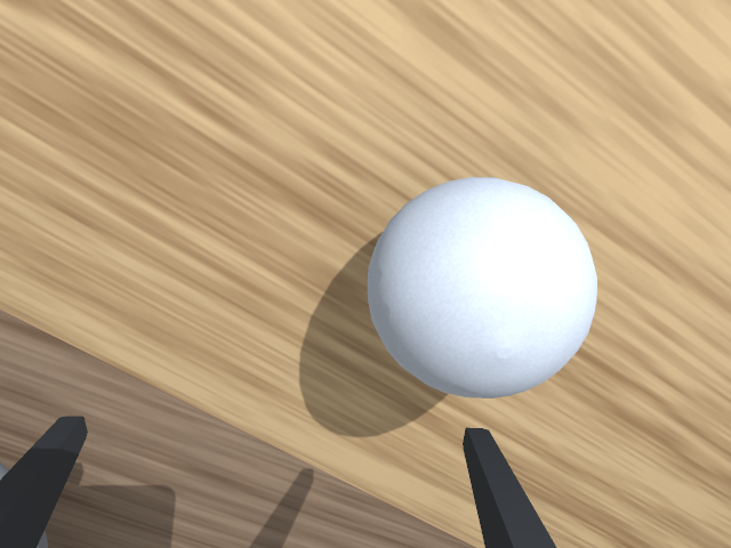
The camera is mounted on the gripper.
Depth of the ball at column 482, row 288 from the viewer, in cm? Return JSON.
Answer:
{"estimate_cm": 11.6}
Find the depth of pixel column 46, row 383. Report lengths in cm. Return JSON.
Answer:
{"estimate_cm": 19.1}
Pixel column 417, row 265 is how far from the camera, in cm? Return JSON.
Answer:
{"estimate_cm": 12.3}
